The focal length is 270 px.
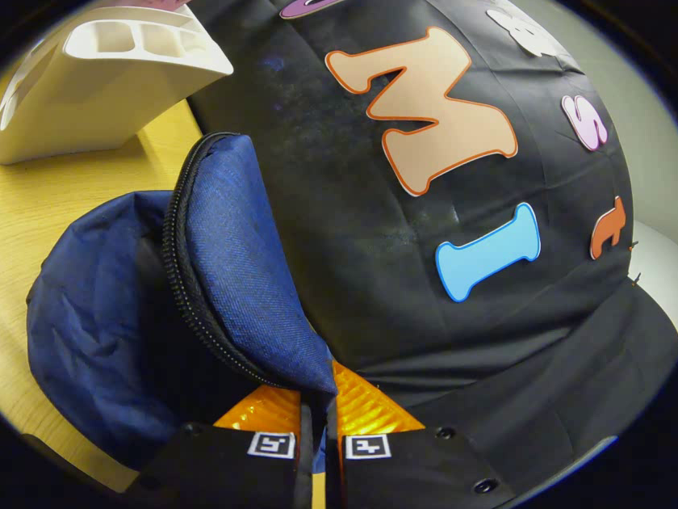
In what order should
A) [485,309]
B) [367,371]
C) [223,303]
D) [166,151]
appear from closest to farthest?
1. [223,303]
2. [166,151]
3. [485,309]
4. [367,371]

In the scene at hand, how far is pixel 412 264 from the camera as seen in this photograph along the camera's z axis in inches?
22.22

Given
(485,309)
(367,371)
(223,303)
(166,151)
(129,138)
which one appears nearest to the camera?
(223,303)

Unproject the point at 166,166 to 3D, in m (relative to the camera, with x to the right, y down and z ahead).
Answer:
(-0.281, -0.166, 0.337)

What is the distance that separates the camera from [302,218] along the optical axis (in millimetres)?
557

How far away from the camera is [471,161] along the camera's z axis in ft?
1.527

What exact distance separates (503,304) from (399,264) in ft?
1.124

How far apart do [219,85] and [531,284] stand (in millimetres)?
1009

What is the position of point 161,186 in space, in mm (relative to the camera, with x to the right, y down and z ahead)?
(-263, -116, 309)

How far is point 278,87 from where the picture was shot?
0.452 metres

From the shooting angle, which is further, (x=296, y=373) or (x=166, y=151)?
(x=166, y=151)

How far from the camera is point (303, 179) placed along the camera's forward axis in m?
0.527

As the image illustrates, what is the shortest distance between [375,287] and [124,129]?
0.581m

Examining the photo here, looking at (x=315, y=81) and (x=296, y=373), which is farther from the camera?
(x=315, y=81)

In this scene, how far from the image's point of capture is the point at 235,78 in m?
0.443

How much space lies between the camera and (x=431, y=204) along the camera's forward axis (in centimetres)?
51.3

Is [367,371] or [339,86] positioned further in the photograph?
[367,371]

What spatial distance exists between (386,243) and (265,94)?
0.469 metres

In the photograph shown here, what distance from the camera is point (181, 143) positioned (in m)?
0.403

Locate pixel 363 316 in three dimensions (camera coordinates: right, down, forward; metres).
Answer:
(0.062, 0.173, 0.625)

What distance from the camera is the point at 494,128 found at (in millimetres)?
420

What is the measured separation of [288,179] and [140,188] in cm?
32.1

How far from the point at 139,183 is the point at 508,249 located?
743mm
